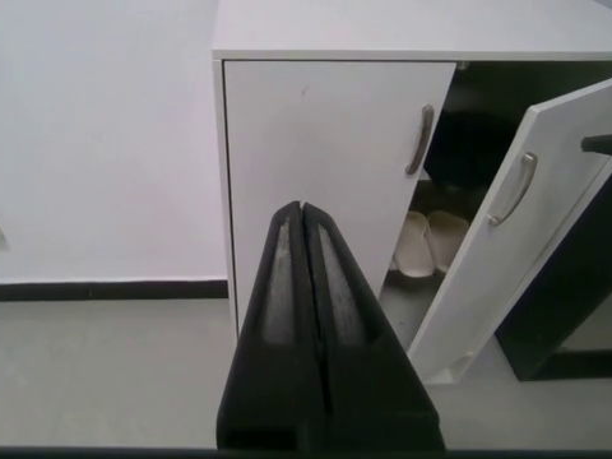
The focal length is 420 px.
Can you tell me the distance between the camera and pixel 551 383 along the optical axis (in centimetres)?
117.8

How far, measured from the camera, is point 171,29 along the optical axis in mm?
720

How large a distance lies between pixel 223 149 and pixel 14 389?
935mm

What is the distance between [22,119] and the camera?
79.1cm

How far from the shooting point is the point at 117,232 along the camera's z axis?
1021 mm

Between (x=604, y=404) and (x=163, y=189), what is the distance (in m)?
1.26

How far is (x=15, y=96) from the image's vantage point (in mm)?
760

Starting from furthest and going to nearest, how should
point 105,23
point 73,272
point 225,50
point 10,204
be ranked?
point 73,272 → point 10,204 → point 105,23 → point 225,50

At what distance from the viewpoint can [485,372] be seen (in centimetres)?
117.5

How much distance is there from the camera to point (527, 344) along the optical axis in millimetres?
1105

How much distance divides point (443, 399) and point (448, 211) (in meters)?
0.51

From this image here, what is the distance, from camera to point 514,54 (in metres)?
0.51

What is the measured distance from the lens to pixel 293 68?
472 mm

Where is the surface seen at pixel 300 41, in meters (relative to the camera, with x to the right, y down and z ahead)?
(-0.008, -0.209, 0.468)

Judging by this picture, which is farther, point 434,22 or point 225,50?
point 434,22

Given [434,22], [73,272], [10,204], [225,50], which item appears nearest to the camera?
[225,50]

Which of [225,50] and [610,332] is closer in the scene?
[225,50]

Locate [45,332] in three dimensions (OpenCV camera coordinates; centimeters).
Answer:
(-72.6, 28.6, 109.3)

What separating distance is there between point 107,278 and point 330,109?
901mm

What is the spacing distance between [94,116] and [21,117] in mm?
148

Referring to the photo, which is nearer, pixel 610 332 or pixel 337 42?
pixel 337 42

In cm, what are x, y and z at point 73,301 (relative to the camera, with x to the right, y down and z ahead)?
(-68.5, 21.2, 116.5)

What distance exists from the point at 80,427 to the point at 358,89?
0.98 m
